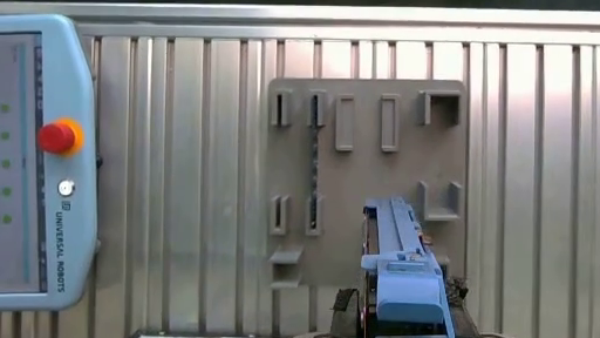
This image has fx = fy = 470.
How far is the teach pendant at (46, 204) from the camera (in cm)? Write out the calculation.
True span ≈ 29.0 cm
Edges: (46, 14), (46, 309)
Apparent span = 309 − 14 = 295 px
Depth = focal length × true span / apparent span = 470 × 29.0 / 295 = 46.2 cm
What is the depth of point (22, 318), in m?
0.49
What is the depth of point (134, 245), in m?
0.49
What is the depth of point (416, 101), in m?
0.48
